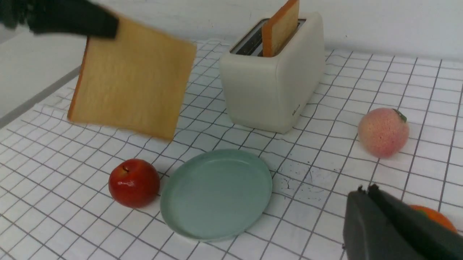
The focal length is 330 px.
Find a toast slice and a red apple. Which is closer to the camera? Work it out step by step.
Toast slice: pixel (137, 67), depth ≈ 36.6 cm
Red apple: pixel (134, 177), depth ≈ 53.2 cm
Depths: 36.6 < 53.2
Answer: toast slice
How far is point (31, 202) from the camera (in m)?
0.628
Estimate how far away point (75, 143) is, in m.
0.749
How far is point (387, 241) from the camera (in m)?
0.083
